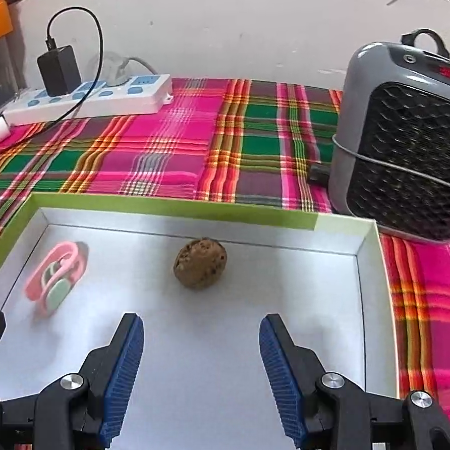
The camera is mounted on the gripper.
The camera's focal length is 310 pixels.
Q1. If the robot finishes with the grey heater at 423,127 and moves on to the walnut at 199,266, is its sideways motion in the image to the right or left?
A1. Left

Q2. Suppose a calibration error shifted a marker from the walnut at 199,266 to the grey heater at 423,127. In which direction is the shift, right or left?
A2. Right

